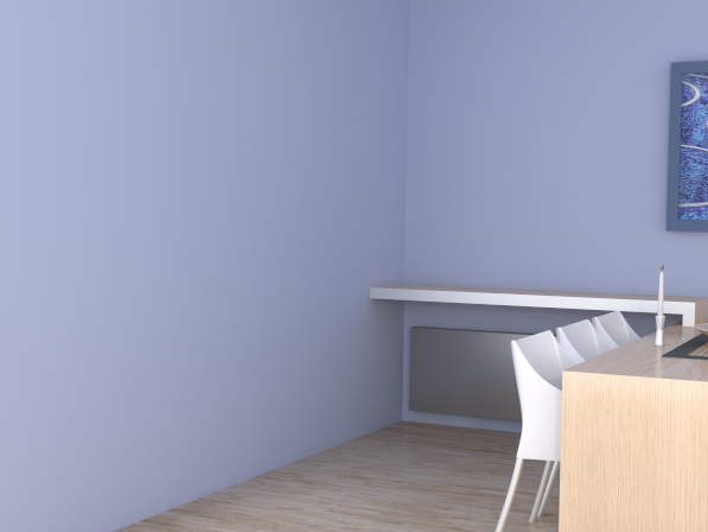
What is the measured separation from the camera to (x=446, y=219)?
20.6ft

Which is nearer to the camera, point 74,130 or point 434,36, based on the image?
point 74,130

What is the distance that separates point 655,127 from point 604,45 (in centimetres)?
55

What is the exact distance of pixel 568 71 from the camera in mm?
5886

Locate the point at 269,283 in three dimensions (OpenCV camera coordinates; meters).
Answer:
(-0.40, 0.08, 5.07)

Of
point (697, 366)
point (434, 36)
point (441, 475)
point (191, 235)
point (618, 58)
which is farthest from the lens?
point (434, 36)

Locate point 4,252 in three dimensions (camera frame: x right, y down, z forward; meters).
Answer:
(-1.17, -0.05, 3.62)

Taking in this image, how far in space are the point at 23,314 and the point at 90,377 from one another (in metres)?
0.42

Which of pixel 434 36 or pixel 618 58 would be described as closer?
pixel 618 58

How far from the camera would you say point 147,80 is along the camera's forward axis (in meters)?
4.24

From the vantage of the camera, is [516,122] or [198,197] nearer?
[198,197]

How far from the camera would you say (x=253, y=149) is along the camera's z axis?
16.1 feet

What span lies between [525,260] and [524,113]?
85 cm

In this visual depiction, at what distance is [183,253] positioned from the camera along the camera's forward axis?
448cm

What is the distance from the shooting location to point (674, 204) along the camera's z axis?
5562mm

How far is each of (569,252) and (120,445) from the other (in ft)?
9.41

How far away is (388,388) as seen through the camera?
6259 mm

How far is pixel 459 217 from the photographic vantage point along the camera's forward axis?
623 centimetres

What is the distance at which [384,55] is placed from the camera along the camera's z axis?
607 centimetres

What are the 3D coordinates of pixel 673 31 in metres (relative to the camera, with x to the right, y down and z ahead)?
(1.73, -1.27, 5.61)

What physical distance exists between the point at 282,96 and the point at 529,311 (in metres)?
1.96

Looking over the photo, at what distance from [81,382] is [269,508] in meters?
1.01

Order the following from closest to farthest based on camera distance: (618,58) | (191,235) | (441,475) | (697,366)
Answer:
(697,366) → (191,235) → (441,475) → (618,58)
